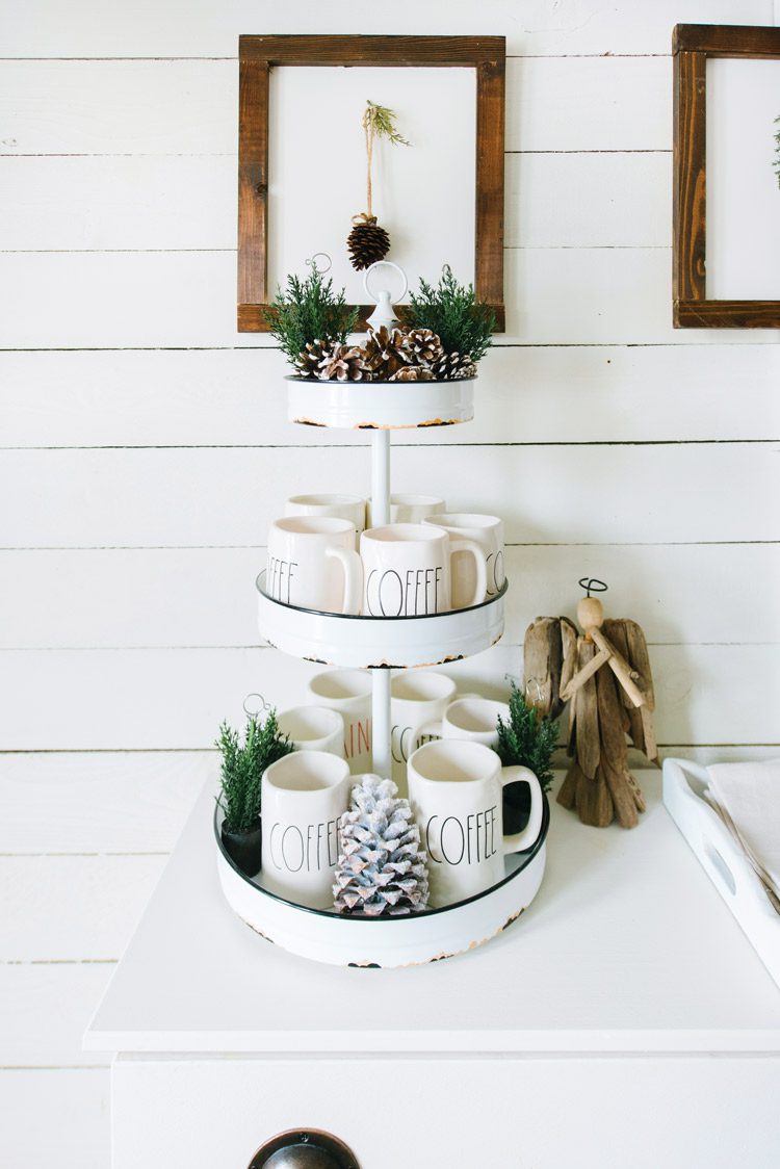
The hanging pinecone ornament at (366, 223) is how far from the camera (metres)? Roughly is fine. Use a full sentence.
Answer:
Judging by eye, the hanging pinecone ornament at (366, 223) is 1.5 m from the camera.
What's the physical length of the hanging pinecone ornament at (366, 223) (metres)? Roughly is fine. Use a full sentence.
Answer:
Judging from the image, the hanging pinecone ornament at (366, 223) is about 0.2 m long.
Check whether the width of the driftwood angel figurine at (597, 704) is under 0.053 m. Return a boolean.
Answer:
false
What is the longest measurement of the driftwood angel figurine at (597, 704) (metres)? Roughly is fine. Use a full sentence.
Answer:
A ruler laid along the driftwood angel figurine at (597, 704) would read about 0.3 m.
